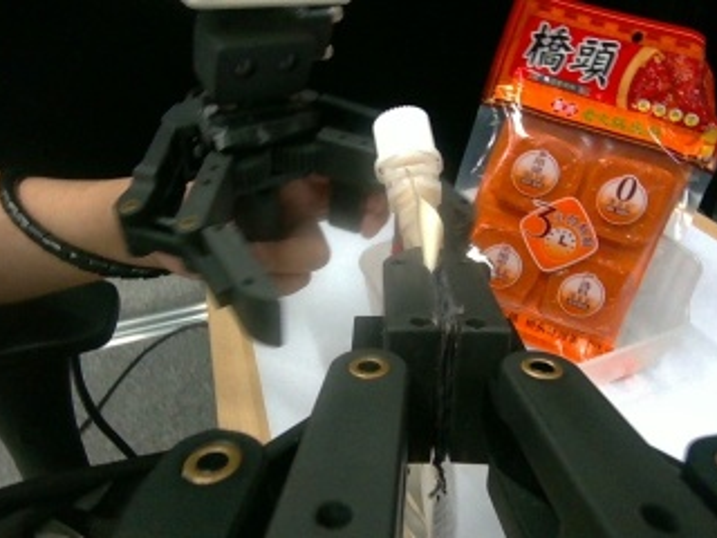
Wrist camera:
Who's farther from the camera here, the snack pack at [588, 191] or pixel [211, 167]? The snack pack at [588, 191].
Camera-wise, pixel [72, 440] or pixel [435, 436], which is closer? Pixel [435, 436].
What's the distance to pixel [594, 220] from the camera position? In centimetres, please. Around 37.1 cm.
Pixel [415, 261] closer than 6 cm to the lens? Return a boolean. False
